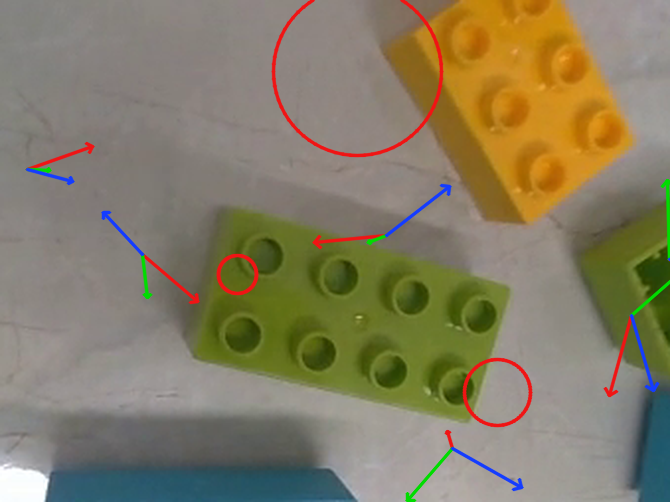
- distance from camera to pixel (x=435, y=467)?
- Around 190 mm.
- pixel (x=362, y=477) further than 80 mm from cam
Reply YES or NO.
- YES.
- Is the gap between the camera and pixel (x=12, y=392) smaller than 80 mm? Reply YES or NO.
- NO.
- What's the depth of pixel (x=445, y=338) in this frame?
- Around 168 mm.
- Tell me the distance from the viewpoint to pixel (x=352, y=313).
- Around 161 mm.
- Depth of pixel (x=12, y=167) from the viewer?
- Around 157 mm.
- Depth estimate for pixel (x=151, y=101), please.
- Around 165 mm.
